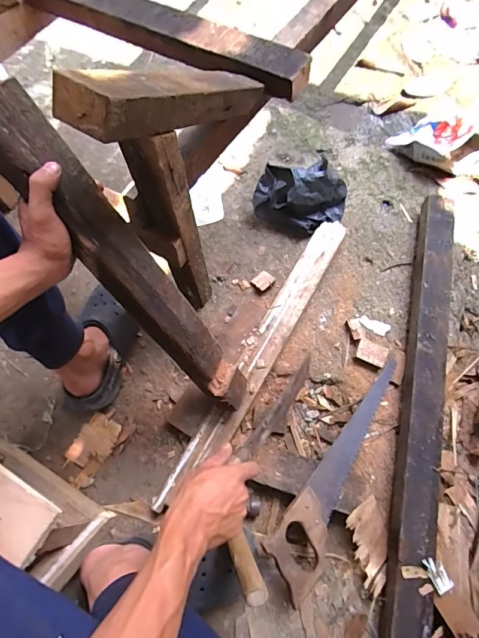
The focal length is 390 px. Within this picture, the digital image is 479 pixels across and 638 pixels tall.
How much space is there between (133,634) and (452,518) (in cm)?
54.7

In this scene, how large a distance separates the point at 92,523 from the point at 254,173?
2.609 feet

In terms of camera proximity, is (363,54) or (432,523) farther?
(363,54)

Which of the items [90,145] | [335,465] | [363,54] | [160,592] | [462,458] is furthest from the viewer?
[363,54]

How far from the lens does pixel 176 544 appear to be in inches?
14.92

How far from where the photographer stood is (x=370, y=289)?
81.8 cm

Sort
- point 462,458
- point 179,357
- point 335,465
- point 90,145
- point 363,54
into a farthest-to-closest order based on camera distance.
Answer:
1. point 363,54
2. point 90,145
3. point 462,458
4. point 335,465
5. point 179,357

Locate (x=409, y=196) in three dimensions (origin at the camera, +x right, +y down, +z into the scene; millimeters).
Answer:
(398, -286, 902)

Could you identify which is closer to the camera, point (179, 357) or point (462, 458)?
point (179, 357)

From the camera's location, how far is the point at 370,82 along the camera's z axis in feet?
3.465

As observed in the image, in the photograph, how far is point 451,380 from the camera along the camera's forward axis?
74.8 centimetres

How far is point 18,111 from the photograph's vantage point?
373 millimetres

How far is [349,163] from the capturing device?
94.3 cm

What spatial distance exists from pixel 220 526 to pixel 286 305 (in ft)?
1.431

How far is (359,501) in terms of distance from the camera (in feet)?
2.043

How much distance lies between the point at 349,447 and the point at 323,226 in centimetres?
45.2

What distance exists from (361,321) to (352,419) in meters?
0.207

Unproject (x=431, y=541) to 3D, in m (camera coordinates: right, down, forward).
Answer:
(0.297, 0.344, 0.597)

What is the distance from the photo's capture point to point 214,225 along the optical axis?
0.883 m

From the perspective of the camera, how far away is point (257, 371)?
721 millimetres

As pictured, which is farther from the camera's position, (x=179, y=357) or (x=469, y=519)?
(x=469, y=519)

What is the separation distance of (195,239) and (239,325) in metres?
0.214

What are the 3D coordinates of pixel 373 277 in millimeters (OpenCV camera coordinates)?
(289, -89, 829)
